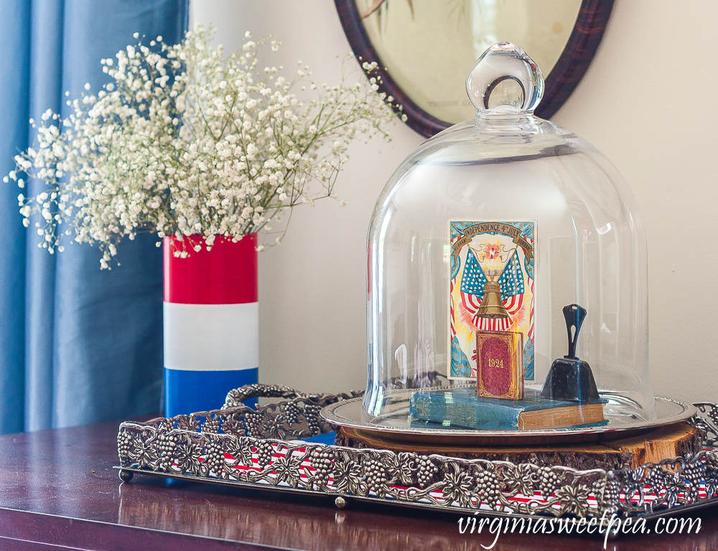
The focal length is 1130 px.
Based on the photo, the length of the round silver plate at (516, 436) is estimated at 29.1 cm.
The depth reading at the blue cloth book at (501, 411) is 89.3 cm.
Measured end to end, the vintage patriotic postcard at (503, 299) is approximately 13.2 cm.
